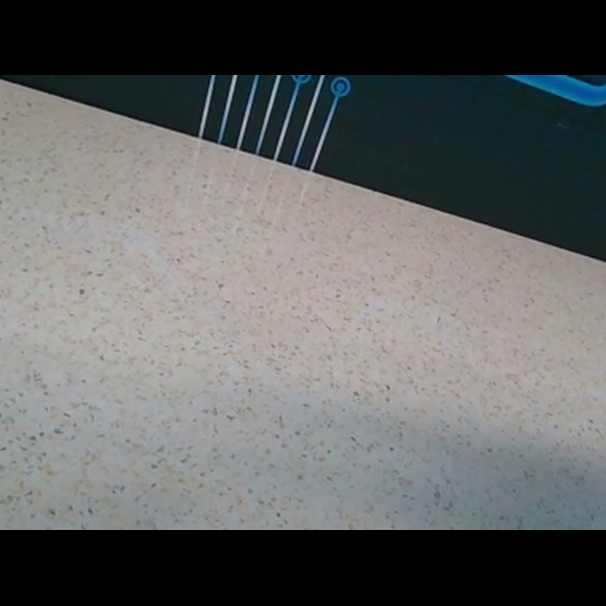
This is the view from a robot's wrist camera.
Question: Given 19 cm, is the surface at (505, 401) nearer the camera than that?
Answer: Nope.

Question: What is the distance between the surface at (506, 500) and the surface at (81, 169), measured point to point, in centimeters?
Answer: 40.1

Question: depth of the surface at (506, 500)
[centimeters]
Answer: 37.8

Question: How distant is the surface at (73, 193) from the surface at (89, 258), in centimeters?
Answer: 7.7

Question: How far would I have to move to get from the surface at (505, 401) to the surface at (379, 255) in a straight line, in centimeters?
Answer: 16.9

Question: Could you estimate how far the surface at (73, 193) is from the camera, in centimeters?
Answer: 47.8

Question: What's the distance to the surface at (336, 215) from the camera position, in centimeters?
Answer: 57.0

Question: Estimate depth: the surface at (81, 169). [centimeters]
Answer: 50.4

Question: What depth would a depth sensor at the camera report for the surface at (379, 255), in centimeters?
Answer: 54.2

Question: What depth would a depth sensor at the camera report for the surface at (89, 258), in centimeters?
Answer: 42.8

